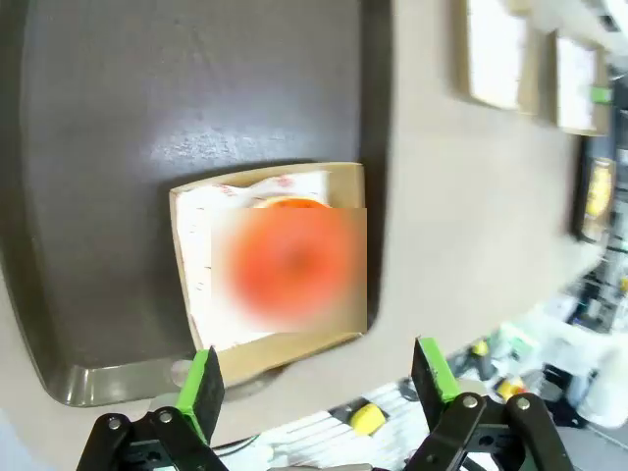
closest to cam between the surface at (331, 401) and the surface at (92, 89)? Tell me briefly.
=> Going with the surface at (92, 89).
what depth is the red donut at pixel (294, 264) at
No need to be exact. Tell me briefly.
=> Around 24cm.
How far do you reckon the red donut at pixel (294, 264) is from the surface at (310, 369)? No need to be exact. Tell me briefly.
=> About 14cm, straight-line.
Give the depth of the surface at (55, 168) relative to the camera. No need to be exact. Tell me briefly.
=> Depth: 18cm.
Compute the depth difference, the surface at (310, 369) minus the surface at (279, 128). No need to be exact. Tell me briefly.
=> Just about 8cm.
Checking: how far is the surface at (208, 217) from my camera right now? No need to be exact. Tell me briefly.
=> 21cm, roughly.
Range to the surface at (197, 35)? No need to be exact. Tell me briefly.
=> The depth is 20cm.
